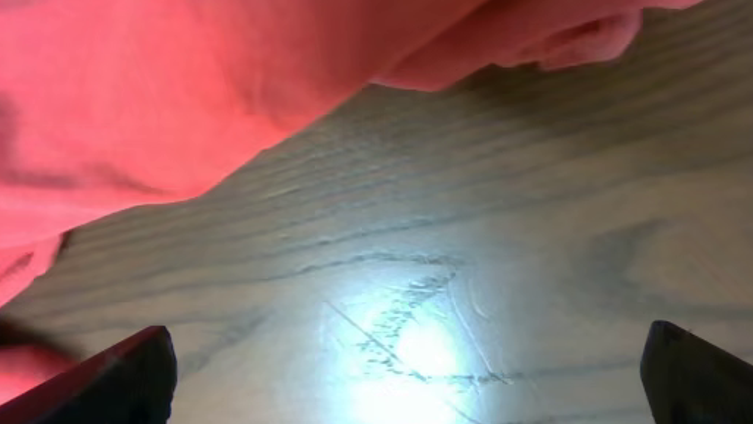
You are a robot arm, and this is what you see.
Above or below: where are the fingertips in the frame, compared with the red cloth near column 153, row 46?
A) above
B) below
B
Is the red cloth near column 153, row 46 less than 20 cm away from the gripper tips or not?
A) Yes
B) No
A
